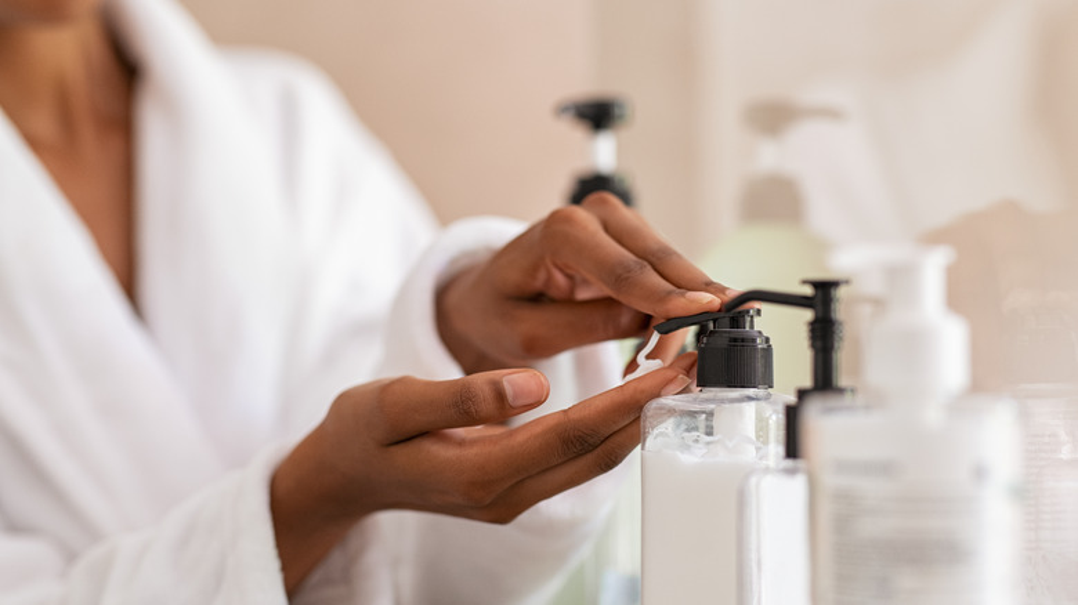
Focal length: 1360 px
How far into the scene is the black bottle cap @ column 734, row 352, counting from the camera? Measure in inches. 18
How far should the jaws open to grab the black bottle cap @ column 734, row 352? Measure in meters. 0.03
